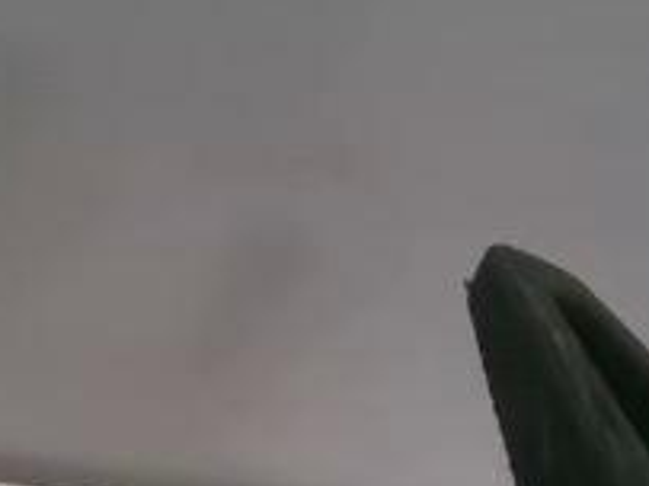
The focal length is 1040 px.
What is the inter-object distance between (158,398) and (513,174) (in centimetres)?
8.7

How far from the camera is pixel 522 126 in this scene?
18.8cm

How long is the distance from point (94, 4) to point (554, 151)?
0.269 ft

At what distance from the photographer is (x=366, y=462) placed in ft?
0.792

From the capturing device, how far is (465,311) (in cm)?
21.5

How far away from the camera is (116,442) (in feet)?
0.766

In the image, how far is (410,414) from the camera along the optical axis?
0.232 meters

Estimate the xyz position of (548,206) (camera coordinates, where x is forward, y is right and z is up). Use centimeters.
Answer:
(19.9, 3.8, 0.6)

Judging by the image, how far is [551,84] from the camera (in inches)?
7.19

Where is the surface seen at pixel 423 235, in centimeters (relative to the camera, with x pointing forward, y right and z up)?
(20.1, 1.7, 0.1)

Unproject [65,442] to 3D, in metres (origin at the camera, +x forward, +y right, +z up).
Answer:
(0.233, -0.060, -0.046)

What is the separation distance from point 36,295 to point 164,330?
0.027m

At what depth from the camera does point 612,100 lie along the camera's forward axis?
0.186 meters

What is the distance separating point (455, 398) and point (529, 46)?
0.082 meters

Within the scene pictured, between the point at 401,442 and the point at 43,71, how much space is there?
0.117m

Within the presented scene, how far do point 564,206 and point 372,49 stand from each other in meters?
0.048

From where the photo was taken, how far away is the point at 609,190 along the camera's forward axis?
0.198 m

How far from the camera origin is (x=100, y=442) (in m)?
0.233
